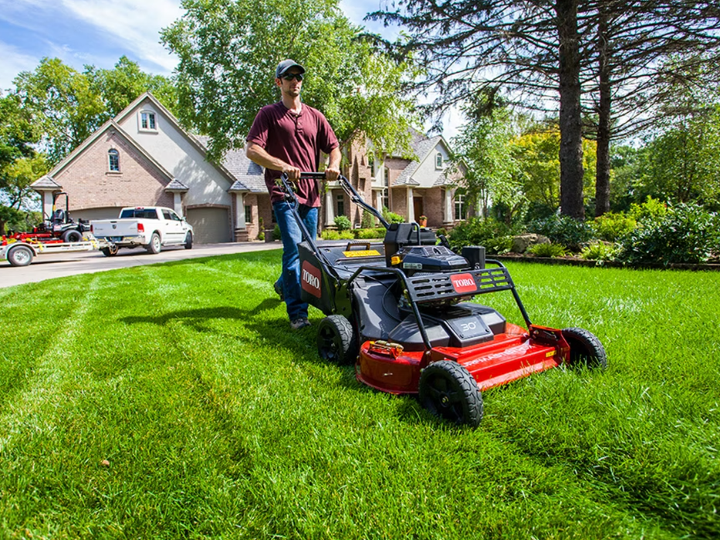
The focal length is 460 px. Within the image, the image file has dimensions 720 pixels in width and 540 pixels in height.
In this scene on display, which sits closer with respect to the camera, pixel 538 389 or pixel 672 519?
pixel 672 519

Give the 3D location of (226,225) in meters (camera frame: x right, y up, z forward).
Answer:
(-8.25, 2.73, 28.06)

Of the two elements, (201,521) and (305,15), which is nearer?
(201,521)

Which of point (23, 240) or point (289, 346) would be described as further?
point (23, 240)

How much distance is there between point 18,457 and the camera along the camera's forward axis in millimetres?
1912

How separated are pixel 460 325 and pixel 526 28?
1054 centimetres

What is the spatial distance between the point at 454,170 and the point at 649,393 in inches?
1140

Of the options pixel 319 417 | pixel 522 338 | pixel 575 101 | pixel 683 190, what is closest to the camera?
pixel 319 417

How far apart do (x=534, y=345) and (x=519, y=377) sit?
14.3 inches

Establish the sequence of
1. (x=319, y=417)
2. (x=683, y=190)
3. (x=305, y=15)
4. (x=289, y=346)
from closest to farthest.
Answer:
(x=319, y=417)
(x=289, y=346)
(x=305, y=15)
(x=683, y=190)

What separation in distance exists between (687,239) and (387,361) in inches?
272

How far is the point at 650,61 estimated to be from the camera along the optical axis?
11694 mm

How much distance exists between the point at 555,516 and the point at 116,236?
18336mm

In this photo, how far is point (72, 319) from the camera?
4757mm

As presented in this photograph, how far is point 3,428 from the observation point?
7.12 ft

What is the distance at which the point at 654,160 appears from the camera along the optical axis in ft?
68.1

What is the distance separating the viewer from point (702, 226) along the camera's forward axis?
730 centimetres

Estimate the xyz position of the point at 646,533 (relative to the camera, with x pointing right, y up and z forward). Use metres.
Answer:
(0.88, -0.81, 1.46)

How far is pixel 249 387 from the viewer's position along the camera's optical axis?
2.67 metres

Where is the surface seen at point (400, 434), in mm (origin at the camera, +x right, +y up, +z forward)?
(179, -743, 2085)

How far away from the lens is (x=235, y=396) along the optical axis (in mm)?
2522

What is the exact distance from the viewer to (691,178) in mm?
18932

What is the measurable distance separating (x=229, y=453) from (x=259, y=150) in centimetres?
261
